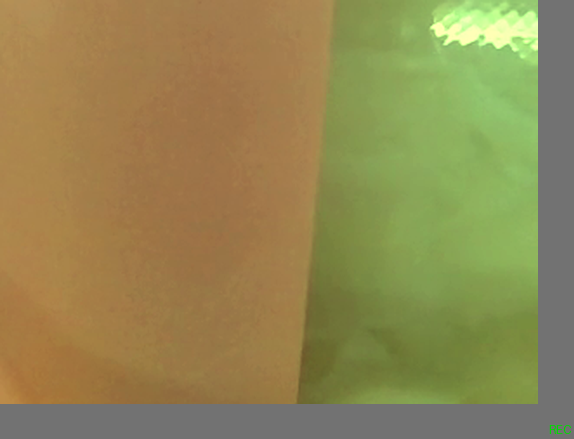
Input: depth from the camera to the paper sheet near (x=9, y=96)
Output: 7.2 cm
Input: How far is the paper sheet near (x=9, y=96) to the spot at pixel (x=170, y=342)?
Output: 3.4 cm
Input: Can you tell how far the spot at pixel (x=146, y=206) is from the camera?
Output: 7.5 cm
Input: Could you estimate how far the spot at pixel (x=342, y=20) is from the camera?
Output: 6.7 cm
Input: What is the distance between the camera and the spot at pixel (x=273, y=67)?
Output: 6.9 cm
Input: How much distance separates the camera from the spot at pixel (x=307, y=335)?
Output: 8.1 cm
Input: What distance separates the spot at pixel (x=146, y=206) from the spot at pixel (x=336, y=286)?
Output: 2.3 cm
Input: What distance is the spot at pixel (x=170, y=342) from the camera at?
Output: 8.1 cm
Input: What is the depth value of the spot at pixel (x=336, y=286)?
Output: 7.8 cm
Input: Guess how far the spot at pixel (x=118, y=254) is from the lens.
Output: 7.7 cm
